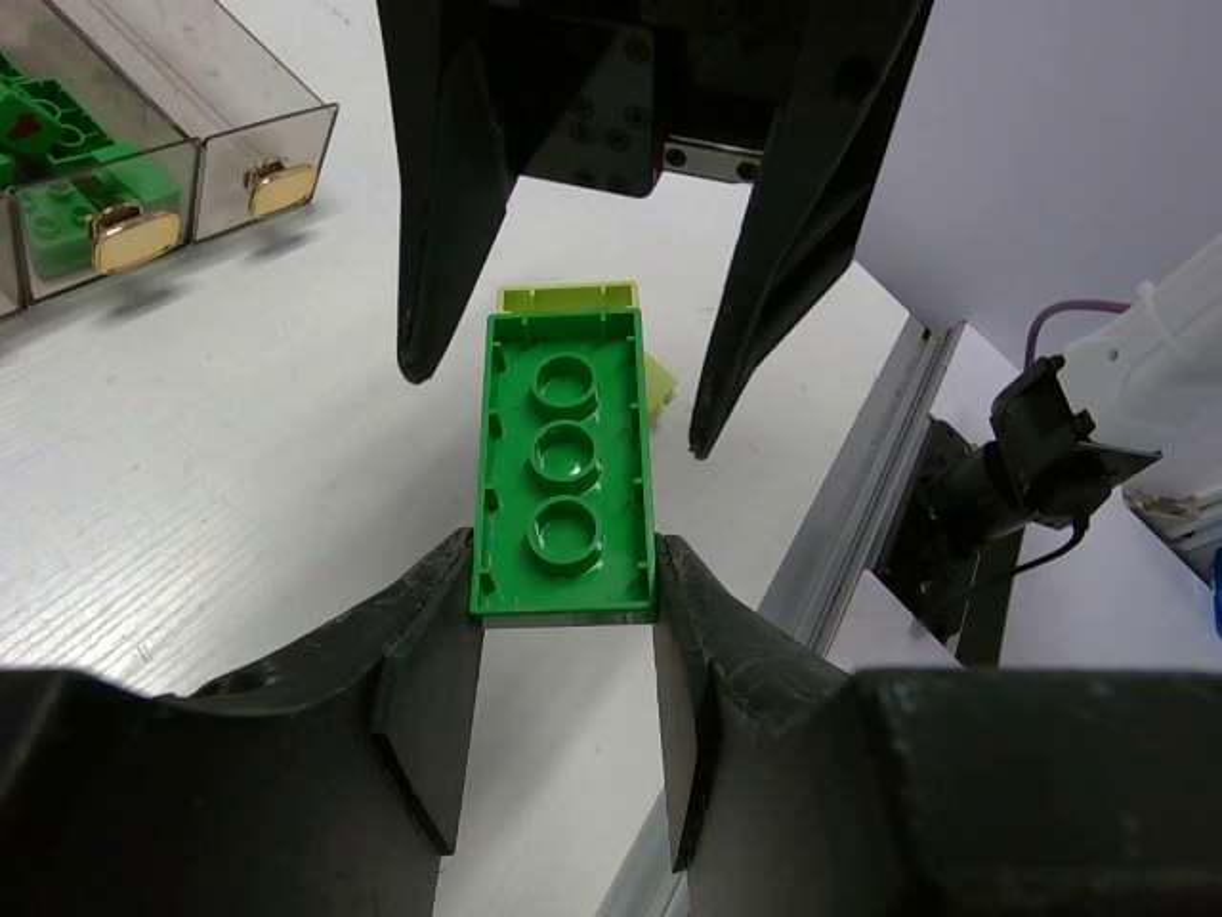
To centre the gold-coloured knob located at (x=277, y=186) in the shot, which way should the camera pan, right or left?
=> left
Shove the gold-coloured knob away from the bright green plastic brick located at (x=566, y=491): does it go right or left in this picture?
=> left
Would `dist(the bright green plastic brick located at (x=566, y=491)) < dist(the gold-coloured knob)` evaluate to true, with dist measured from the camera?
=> yes
